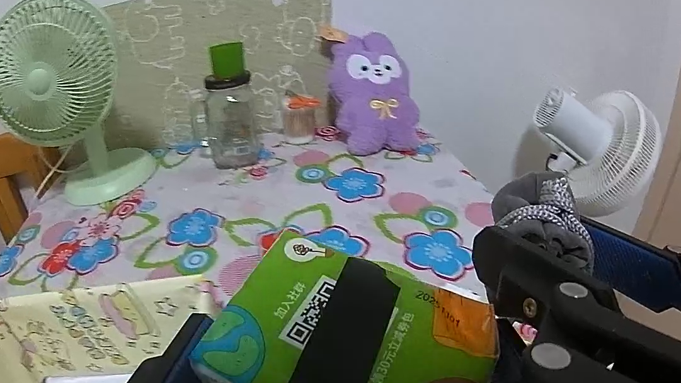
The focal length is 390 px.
With the origin at the green lid and x increasing to the left in the image, is the green tissue pack's x coordinate positive or negative?
Answer:
negative
To bring the camera into contact with one of the green lid or the green tissue pack, which needs less travel?
Answer:
the green tissue pack
Would the left-right distance between the green desk fan and the purple plush bunny start shrinking if the green desk fan rolled toward the left of the picture?
Answer:
no
Does the green tissue pack fail to be nearer the lens than the green lid?
Answer:
no
Which thirds line would the green desk fan have to cross the centre of the frame to reach: right or left?
Answer:
right
To line the green tissue pack up vertically with the green lid in the picture, must the green tissue pack slide to the right?
Answer:
no
